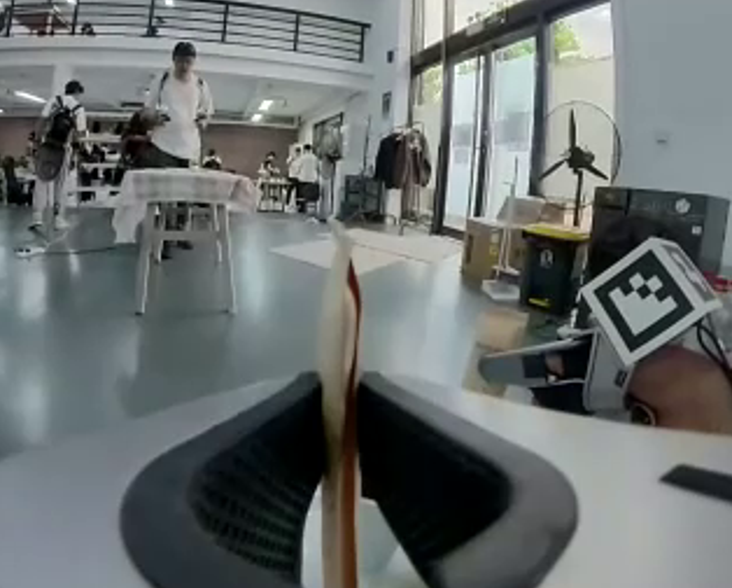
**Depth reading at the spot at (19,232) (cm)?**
About 272 centimeters.

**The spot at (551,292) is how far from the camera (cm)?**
About 226 centimeters from the camera.

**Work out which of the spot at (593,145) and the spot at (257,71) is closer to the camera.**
The spot at (593,145).

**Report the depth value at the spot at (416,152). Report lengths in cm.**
Around 425 centimeters.

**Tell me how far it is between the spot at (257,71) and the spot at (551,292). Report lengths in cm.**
It's about 513 centimeters.

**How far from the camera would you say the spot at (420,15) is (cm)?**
421 centimeters or so.

